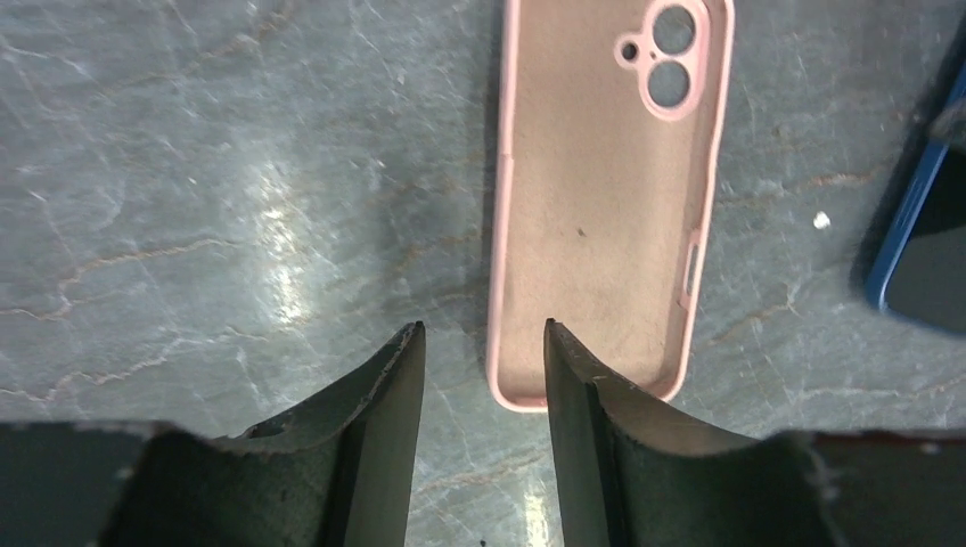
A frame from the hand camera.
are my fingertips left of the blue-edged phone? (yes/no) Answer: Yes
The phone case at (608,148) remains still. In the picture, must the blue-edged phone travel down or up to get to it? Answer: Up
From the camera's view, is the phone case at (608,148) to the left of my hand? (yes/no) Answer: No
